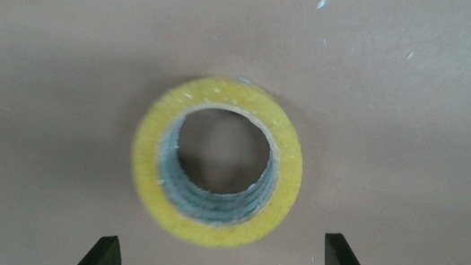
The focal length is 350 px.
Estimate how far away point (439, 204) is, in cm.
26.6
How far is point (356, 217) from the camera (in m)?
0.269
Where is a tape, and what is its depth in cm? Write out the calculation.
Location: (206, 218)
Endpoints: (217, 77), (217, 246)
Apparent size = 246 − 77 = 169 px
True size ≈ 11.4 cm
Depth = focal length × true size / apparent size = 350 × 11.4 / 169 = 23.6 cm
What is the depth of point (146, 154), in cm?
22.4
